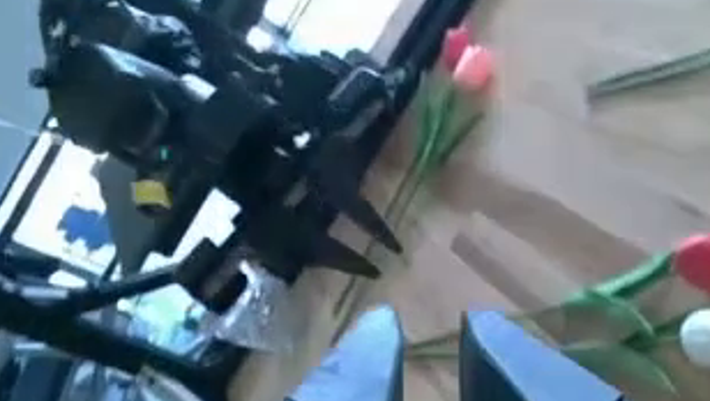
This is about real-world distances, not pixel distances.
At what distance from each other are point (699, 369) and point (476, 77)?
39.6cm

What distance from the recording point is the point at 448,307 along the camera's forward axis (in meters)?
0.660

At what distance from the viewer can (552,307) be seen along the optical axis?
22.14 inches

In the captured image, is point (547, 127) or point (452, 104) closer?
point (547, 127)

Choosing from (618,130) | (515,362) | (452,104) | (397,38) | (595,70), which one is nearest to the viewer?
(515,362)

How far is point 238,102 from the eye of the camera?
46.2cm

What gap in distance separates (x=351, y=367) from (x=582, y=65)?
0.630m

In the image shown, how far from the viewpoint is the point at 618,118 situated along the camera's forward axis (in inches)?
23.47

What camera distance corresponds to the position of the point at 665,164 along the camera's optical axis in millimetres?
537

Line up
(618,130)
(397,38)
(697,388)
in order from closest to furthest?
(697,388), (618,130), (397,38)

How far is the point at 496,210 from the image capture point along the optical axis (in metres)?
0.666

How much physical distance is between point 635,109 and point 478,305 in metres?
0.203

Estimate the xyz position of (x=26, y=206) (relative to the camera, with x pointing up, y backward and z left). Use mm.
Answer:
(-27, -3415, 1483)

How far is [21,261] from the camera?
3073 millimetres

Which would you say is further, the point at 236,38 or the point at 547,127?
the point at 236,38

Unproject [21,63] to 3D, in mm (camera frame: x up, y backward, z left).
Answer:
(567, -3128, 1376)

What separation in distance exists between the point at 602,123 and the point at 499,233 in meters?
0.127

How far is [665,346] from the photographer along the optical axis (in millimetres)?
470

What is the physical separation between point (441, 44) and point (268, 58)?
0.208m

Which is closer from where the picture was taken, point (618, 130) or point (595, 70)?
point (618, 130)

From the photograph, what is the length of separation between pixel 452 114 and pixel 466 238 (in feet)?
0.530

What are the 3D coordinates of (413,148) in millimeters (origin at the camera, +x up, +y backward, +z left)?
(57, -829, -66)

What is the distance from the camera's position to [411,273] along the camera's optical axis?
728 millimetres
